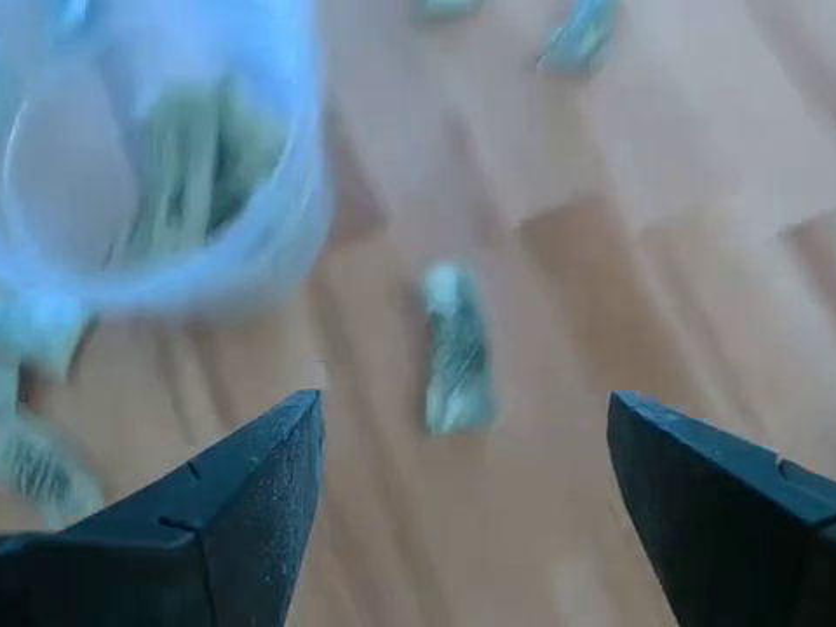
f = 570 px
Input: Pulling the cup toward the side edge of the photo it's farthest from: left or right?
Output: right
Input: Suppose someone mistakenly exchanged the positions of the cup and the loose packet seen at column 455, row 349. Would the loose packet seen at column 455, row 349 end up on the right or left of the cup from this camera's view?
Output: left
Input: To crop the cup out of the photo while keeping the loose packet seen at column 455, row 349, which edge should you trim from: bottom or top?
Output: top
